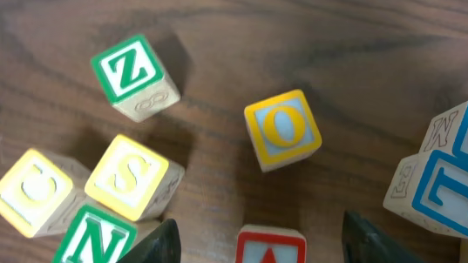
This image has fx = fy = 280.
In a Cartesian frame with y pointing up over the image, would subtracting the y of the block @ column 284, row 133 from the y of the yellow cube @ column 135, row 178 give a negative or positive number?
negative
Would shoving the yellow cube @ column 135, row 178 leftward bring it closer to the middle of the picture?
no
